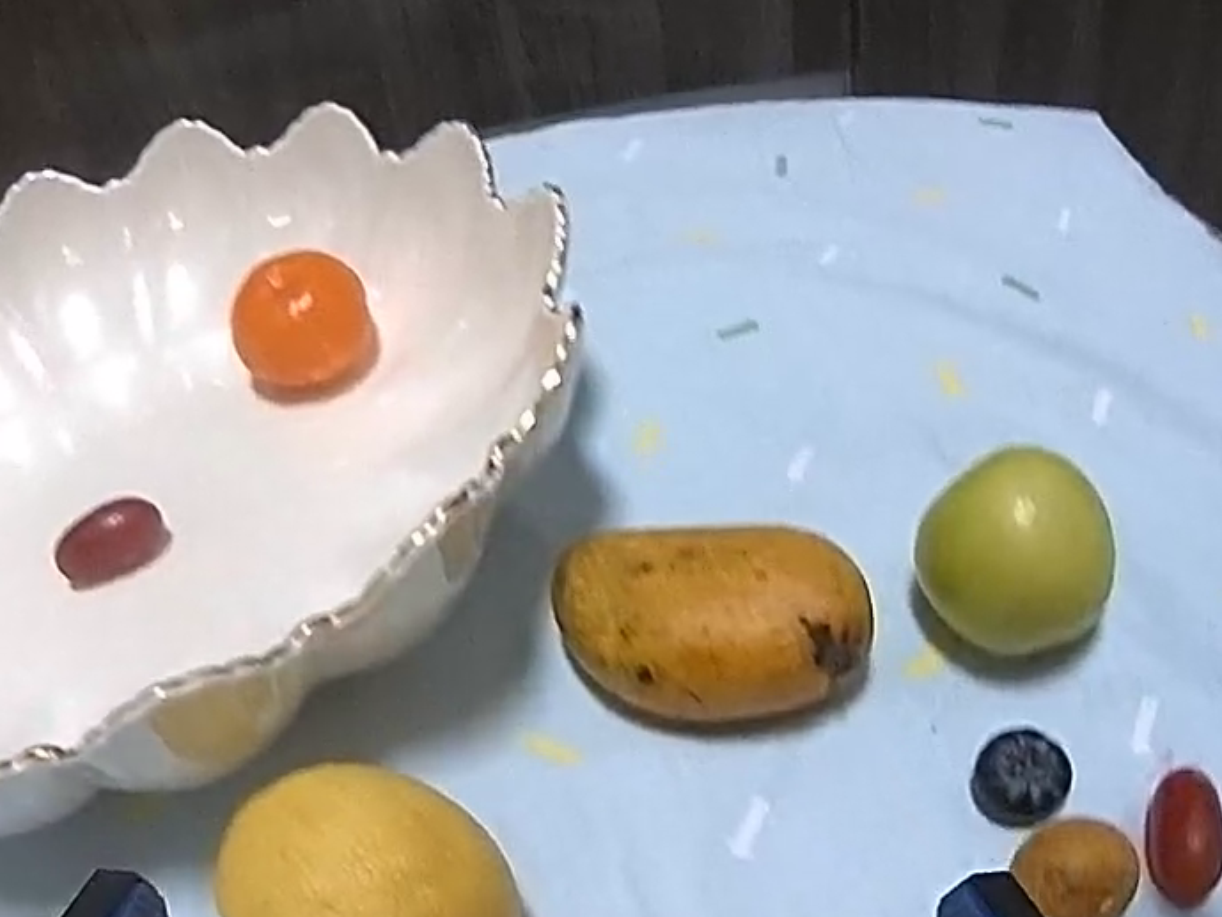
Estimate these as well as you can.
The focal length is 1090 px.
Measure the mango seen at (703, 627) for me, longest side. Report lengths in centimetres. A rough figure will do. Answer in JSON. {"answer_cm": 7}
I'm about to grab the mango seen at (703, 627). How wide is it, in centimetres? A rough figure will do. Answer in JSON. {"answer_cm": 4}
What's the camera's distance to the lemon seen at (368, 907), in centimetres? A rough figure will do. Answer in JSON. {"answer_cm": 18}
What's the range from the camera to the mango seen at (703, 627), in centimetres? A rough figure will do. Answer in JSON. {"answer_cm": 23}
